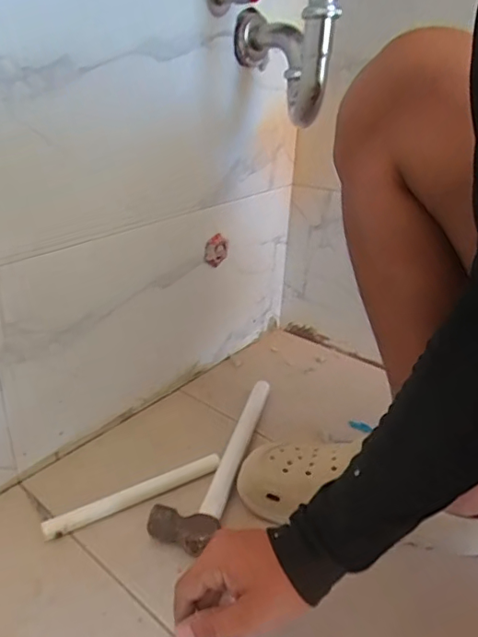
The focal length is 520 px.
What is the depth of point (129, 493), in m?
0.63
